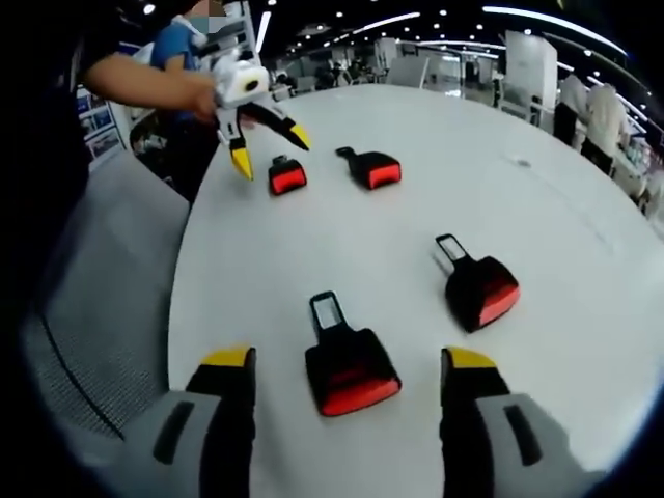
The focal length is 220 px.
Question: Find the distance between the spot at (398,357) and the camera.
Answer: I'd say 13.3 cm.

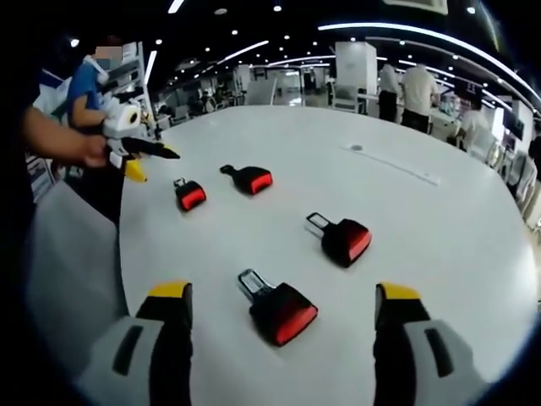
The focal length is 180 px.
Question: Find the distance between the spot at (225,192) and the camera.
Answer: I'd say 33.2 cm.

